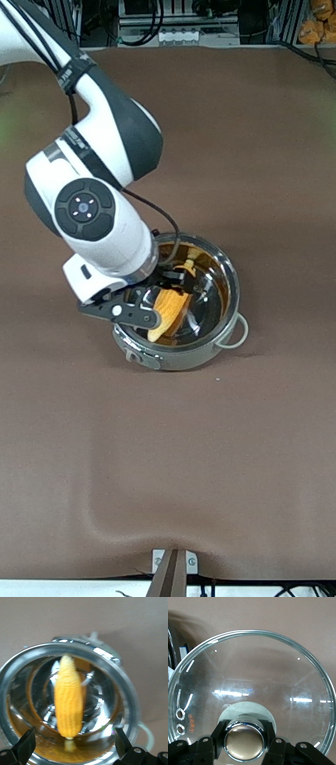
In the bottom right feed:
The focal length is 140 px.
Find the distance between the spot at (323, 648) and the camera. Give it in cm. About 41.0 cm.
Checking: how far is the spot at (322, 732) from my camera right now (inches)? About 7.6 in.
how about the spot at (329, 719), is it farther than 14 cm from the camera Yes.
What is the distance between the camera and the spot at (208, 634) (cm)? About 40.4 cm.
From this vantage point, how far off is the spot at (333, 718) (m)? About 0.183 m.
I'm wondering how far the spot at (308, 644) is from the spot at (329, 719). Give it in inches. About 11.1 in.
